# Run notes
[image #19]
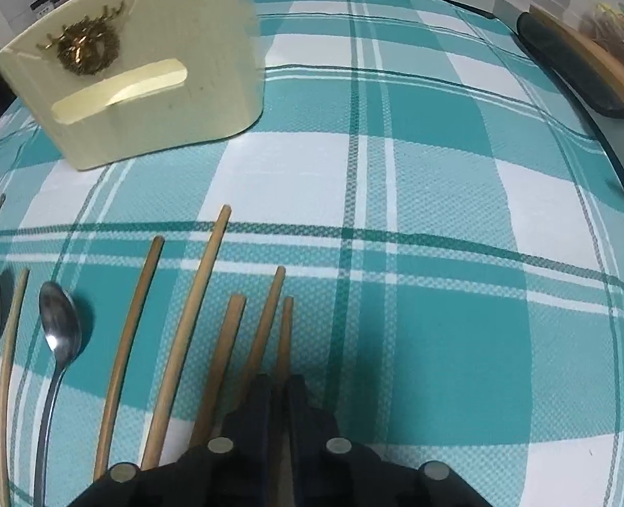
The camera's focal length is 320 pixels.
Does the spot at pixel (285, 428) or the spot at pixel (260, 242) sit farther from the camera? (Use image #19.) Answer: The spot at pixel (260, 242) is more distant.
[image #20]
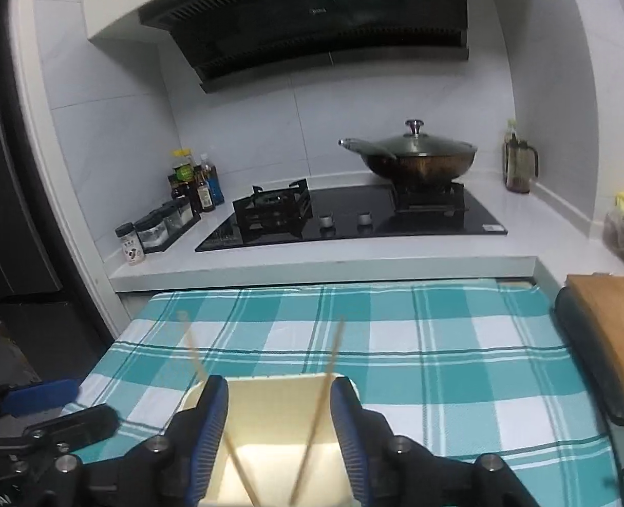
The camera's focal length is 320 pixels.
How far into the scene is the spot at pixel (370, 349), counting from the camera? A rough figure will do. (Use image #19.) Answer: About 5 in.
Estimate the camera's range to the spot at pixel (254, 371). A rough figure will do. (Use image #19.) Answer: It's roughly 5 in from the lens.
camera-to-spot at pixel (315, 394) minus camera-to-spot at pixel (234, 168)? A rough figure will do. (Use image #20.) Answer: Just about -36 in.
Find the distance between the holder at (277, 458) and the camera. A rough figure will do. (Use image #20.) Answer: I'd estimate 12 in.
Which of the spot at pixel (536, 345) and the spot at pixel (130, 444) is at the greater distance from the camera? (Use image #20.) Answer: I'd go with the spot at pixel (536, 345).
